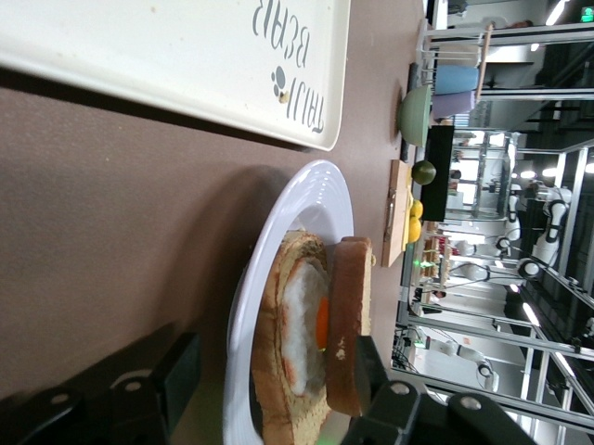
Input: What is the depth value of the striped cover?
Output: striped cover not found
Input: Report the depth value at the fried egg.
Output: 216 millimetres
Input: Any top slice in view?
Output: yep
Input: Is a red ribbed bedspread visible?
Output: nope
